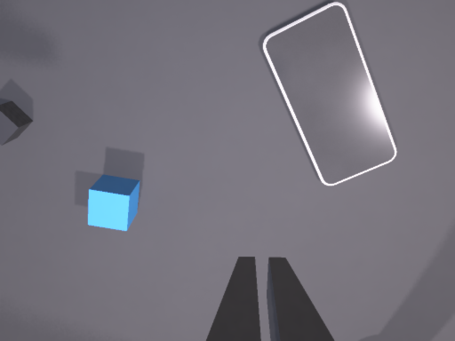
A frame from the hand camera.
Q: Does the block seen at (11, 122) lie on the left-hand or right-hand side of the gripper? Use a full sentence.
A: To grasp the block seen at (11, 122), the jaws have to slide left.
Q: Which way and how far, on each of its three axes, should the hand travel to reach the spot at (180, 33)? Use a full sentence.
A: For the jaws to reach the spot at (180, 33), they need to travel 2.1 inches left, 2.4 inches up and 9.0 inches forward.
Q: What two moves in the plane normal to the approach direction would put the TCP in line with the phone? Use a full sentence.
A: The planar move that aligns the end effector with the phone is 2.7 inches right and 0.5 inches up.
